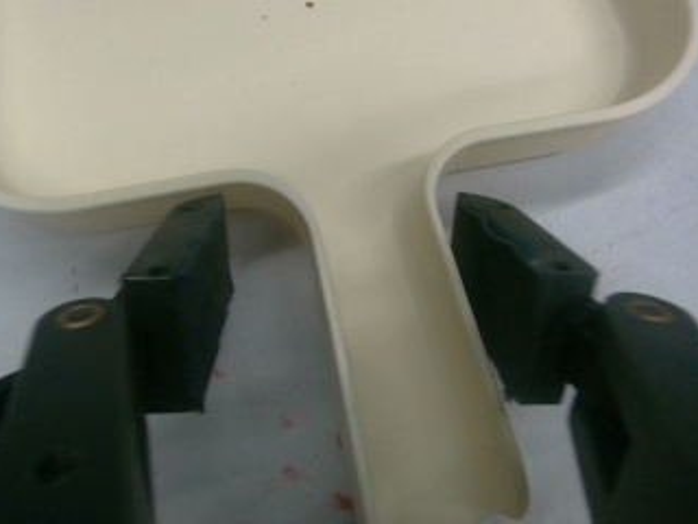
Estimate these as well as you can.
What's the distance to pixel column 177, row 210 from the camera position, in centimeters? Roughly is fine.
9 centimeters.
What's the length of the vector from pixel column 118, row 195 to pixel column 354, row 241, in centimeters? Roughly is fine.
5 centimeters.
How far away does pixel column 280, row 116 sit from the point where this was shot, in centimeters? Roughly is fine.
11 centimeters.
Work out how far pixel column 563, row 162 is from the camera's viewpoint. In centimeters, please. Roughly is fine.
12 centimeters.
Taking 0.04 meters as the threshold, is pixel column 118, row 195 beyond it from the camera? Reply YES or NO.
YES.
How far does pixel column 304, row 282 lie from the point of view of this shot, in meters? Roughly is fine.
0.11 meters.
